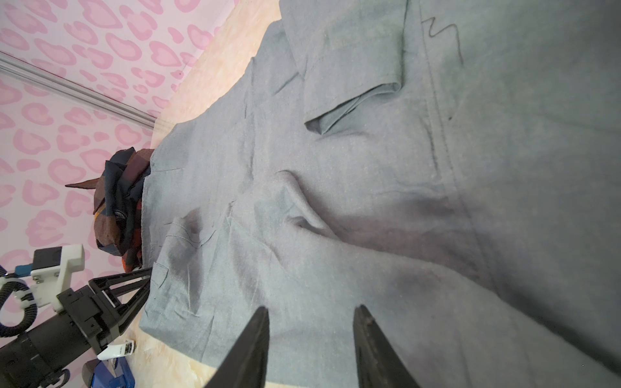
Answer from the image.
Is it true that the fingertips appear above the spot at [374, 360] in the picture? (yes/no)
yes
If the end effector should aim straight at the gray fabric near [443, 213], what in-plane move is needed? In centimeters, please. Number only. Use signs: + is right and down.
[7.5, -2.6]
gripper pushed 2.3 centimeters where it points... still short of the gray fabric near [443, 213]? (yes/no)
yes
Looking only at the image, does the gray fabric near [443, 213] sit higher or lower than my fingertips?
higher
